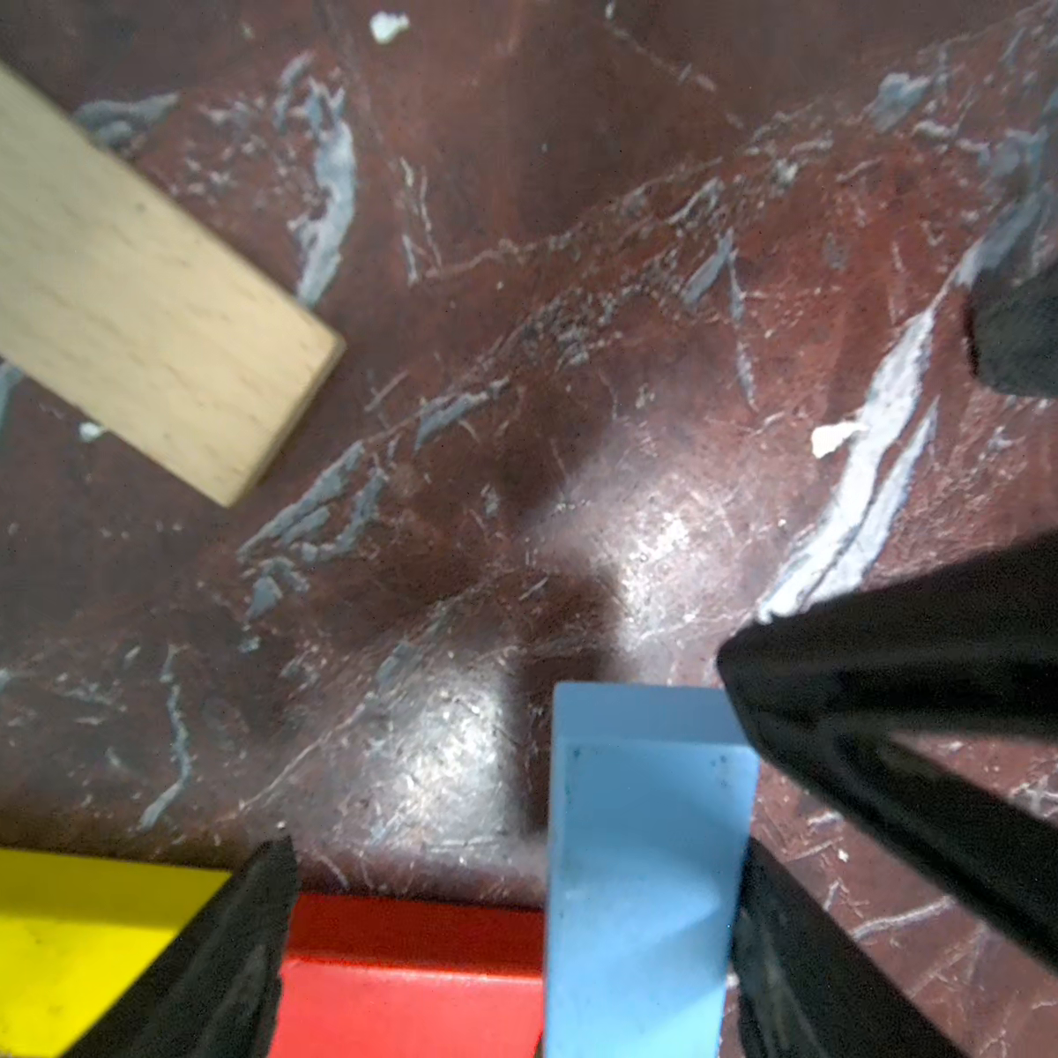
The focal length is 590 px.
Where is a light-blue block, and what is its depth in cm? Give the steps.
Location: (658, 765)
Edges: (549, 870), (739, 876)
Size in the image = √((739 - 549)² + (876 - 870)²) = 190 px
True size ≈ 2.8 cm
Depth = focal length · true size / size in the image = 590 · 2.8 / 190 = 8.7 cm
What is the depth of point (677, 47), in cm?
9.6
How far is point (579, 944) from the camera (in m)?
0.090
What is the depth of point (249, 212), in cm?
9.3
